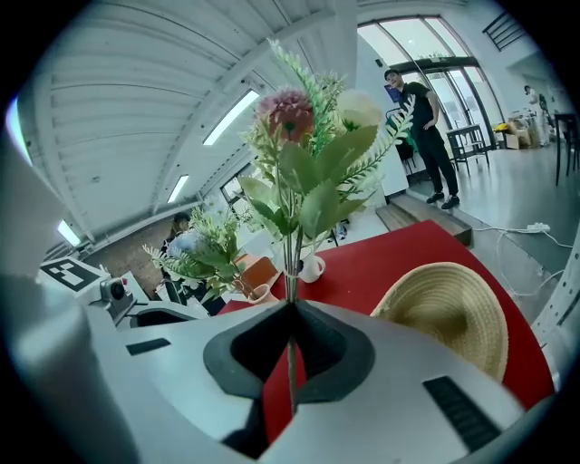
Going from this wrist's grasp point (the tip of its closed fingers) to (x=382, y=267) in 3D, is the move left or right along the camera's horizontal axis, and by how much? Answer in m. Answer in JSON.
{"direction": "right", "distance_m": 0.244}

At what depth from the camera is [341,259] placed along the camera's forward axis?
17.44 inches

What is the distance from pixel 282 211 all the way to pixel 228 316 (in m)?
0.079

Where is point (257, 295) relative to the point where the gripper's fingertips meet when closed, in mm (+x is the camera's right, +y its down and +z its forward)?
(-59, 68, 141)

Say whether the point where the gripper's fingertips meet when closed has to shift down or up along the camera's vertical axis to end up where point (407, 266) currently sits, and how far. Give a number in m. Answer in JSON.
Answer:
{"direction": "down", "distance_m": 0.028}

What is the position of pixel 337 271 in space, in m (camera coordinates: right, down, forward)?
(0.140, 0.116, 0.399)

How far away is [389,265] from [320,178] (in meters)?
0.345

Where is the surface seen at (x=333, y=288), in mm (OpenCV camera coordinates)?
(112, 147, 342)

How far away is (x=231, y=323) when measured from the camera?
2.50 inches

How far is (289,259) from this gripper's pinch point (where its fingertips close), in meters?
0.032

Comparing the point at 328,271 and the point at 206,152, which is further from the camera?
the point at 206,152

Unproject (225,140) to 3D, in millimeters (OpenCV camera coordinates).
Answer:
(-1536, -2136, 2633)

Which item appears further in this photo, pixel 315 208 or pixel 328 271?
pixel 328 271

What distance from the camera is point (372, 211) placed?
2.587 metres

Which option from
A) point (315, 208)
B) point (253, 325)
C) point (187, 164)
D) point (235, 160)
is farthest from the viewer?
point (235, 160)

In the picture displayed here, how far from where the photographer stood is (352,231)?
2.455 metres

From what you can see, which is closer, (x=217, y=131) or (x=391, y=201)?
(x=217, y=131)

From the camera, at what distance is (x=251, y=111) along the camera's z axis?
2091mm

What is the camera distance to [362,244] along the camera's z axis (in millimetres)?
460

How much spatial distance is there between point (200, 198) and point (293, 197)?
5016 mm

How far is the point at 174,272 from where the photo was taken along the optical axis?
0.591 ft

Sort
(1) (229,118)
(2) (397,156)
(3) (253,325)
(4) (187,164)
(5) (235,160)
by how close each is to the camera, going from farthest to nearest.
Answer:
1. (5) (235,160)
2. (4) (187,164)
3. (2) (397,156)
4. (1) (229,118)
5. (3) (253,325)

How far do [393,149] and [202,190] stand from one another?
17.496 feet

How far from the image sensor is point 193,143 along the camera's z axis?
2058 mm

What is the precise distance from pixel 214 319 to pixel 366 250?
0.457 m

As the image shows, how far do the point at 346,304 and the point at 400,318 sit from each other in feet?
0.434

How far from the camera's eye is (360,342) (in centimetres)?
5.2
